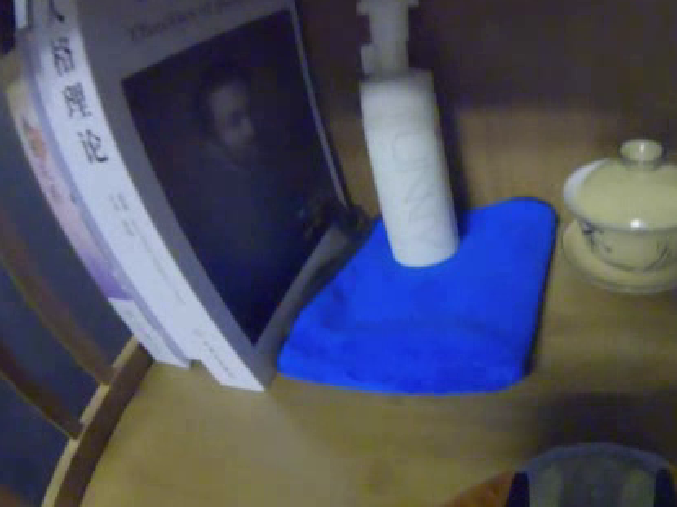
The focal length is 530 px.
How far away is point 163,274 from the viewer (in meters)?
0.26

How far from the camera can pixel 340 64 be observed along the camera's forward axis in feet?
1.07

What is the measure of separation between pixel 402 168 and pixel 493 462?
18.8 centimetres

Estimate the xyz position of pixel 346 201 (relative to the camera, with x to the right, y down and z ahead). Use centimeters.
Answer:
(0.5, -4.4, 39.6)

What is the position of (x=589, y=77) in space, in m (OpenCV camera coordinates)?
(0.136, -0.121, 0.266)

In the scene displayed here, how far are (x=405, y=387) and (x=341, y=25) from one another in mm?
247

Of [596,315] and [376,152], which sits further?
[376,152]

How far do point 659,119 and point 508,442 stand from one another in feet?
0.76

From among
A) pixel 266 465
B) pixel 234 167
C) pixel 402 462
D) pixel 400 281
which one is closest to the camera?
pixel 402 462

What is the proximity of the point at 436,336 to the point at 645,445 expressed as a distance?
0.12 m

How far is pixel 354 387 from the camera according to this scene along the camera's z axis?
0.28 m

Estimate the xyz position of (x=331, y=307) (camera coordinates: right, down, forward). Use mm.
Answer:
(-4, 34, 301)

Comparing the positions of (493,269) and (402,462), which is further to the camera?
(493,269)

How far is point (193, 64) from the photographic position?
24.1 centimetres

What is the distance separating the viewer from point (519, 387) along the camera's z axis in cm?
24.0

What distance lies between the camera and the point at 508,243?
1.026 feet

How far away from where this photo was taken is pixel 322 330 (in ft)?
0.94

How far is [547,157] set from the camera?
312 mm

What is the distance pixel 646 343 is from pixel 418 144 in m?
0.18

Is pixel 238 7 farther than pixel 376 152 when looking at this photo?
No

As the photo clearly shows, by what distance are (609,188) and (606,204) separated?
0.01 meters

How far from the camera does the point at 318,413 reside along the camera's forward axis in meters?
0.27

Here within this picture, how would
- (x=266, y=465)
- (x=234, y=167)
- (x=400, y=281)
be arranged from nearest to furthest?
(x=266, y=465) < (x=234, y=167) < (x=400, y=281)
